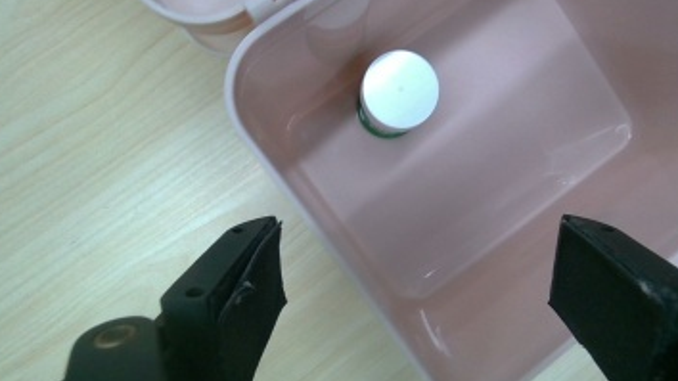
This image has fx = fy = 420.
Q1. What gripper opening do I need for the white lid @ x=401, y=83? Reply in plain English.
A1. Around 4.1 centimetres across.

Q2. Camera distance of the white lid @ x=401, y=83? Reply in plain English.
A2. Approximately 21.5 centimetres.

